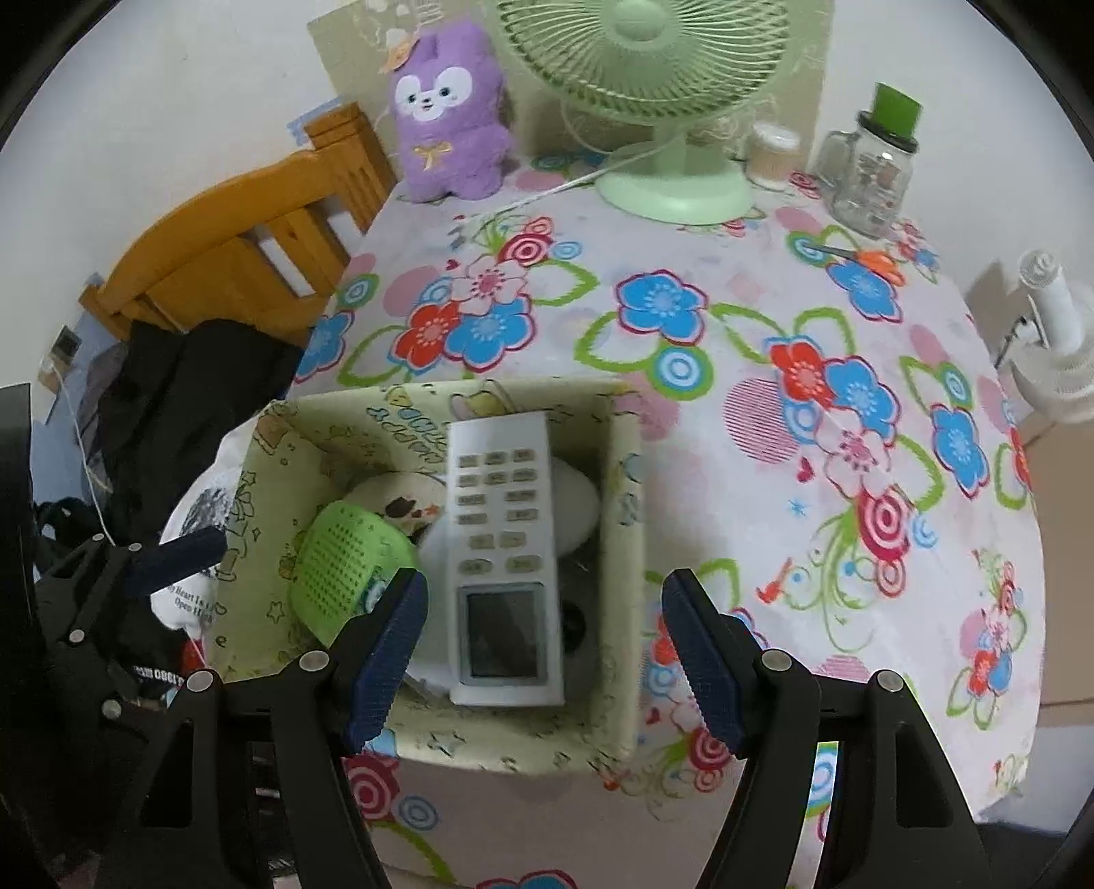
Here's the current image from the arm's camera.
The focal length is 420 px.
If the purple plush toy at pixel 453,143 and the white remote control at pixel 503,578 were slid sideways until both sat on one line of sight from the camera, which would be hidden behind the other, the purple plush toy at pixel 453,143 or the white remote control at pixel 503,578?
the purple plush toy
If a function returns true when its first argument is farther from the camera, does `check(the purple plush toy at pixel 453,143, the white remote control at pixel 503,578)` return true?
yes
